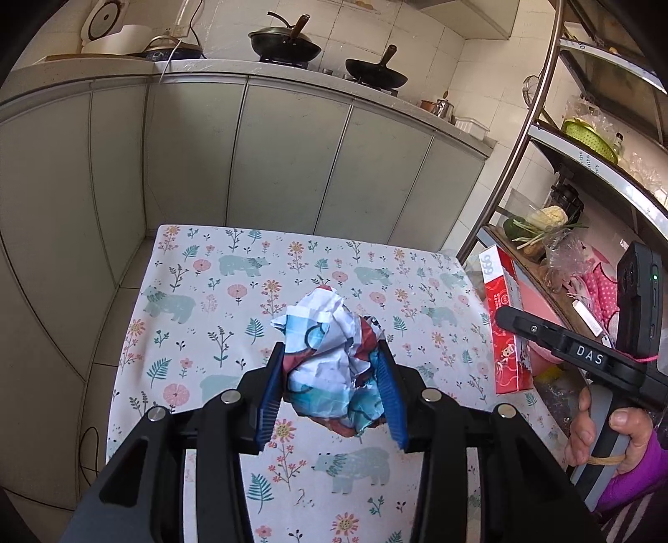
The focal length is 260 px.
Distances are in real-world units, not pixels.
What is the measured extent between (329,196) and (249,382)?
1.05 meters

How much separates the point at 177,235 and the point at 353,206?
36.04 inches

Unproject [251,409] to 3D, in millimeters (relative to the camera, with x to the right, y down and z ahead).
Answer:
(-25, 39, 70)

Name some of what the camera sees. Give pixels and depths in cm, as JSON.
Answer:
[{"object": "crumpled paper ball", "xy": [330, 359], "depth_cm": 9.8}, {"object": "carton", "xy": [502, 334], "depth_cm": 17.9}]

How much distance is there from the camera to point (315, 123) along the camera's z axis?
815mm

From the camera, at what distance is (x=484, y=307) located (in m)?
0.39

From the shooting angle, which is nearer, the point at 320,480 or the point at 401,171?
the point at 320,480

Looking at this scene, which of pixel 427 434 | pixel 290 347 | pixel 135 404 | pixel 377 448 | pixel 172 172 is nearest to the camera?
pixel 427 434

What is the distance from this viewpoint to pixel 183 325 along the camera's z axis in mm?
221

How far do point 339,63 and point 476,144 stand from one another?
2.839 feet

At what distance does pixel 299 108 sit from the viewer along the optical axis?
764mm

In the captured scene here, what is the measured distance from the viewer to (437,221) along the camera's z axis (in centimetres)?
127.1

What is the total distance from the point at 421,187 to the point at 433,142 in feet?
0.75

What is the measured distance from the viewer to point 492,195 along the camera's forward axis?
25.99 inches

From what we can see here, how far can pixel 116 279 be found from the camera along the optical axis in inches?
26.31

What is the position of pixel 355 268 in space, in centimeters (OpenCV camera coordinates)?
(3.3, -2.3, 37.1)

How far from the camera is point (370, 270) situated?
37.9cm
